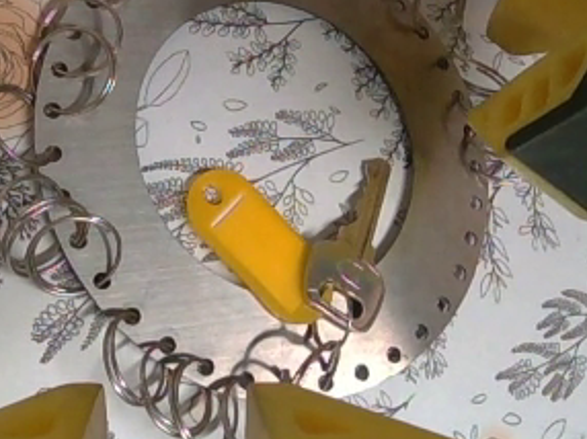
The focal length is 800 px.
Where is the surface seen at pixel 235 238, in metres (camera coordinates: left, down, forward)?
(0.016, 0.005, 0.213)

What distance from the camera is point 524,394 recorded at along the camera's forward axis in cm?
25.3

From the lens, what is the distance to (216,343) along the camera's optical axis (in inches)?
8.26

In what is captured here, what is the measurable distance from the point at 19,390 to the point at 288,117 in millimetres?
105

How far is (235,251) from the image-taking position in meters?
0.212

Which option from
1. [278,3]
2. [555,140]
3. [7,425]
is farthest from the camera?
[278,3]

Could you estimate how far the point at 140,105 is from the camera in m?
0.211

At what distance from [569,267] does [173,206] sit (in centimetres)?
13.2

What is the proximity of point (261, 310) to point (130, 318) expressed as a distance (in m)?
0.036

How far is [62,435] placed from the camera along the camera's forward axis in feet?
0.255

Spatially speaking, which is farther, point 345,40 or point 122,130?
point 345,40

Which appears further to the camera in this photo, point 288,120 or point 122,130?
point 288,120

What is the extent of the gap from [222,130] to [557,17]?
0.099 meters

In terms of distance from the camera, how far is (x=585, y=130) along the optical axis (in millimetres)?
181

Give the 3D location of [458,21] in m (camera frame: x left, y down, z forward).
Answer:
(-0.054, -0.066, 0.270)

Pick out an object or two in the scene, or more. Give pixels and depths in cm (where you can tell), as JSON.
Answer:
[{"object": "keyring", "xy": [111, 83]}, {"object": "plain yellow tag", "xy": [249, 245], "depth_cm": 21.4}]

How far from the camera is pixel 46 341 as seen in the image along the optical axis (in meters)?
0.190

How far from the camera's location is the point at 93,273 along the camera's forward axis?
19.7cm
